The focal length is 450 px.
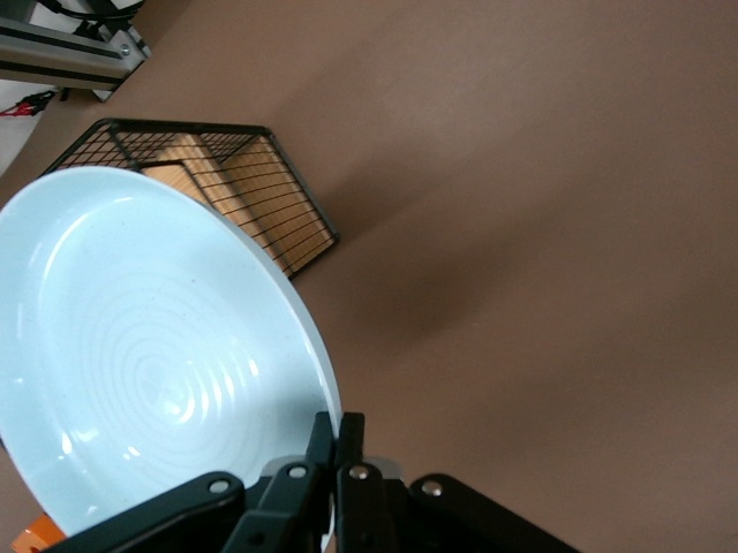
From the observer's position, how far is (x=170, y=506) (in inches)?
4.04

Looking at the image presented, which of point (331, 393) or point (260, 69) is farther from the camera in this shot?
point (260, 69)

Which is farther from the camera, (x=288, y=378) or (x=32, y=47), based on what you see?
(x=32, y=47)

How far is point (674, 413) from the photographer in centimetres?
52.2

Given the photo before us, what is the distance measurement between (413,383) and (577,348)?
0.204 metres

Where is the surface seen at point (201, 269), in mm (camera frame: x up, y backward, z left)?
(4, -172, 66)

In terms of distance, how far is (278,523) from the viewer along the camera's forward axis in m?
0.092

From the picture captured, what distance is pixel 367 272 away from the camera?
1.801 ft

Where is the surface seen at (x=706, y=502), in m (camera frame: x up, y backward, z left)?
(-0.279, -0.549, -0.414)

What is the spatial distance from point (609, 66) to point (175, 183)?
1.385 ft

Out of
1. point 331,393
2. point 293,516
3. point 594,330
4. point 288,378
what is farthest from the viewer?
point 594,330

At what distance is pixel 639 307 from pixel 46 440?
1.760ft

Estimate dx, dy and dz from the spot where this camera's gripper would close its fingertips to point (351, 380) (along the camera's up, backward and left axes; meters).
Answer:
(-0.078, -0.438, 0.017)

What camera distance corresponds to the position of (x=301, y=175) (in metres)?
0.529

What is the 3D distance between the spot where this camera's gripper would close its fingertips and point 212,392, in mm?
65

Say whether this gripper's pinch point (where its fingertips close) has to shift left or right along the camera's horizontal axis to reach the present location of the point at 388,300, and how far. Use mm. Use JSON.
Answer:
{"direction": "right", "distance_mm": 31}

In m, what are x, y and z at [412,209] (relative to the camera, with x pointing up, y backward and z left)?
(0.080, -0.514, -0.046)

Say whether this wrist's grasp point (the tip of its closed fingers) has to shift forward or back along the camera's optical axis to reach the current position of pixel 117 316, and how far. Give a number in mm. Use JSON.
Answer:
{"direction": "forward", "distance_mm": 31}

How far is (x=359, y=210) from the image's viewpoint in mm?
527

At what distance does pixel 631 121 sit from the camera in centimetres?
44.1

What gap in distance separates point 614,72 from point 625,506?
52.6 cm

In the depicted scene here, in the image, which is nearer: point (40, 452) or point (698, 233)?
point (40, 452)

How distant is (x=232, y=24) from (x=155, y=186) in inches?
16.75

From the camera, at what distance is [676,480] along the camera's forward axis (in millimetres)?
548

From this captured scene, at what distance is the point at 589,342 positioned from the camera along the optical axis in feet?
1.699

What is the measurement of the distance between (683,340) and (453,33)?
0.417 metres

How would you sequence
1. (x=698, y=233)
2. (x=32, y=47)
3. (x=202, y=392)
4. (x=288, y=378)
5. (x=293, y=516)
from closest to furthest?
(x=293, y=516)
(x=288, y=378)
(x=202, y=392)
(x=32, y=47)
(x=698, y=233)
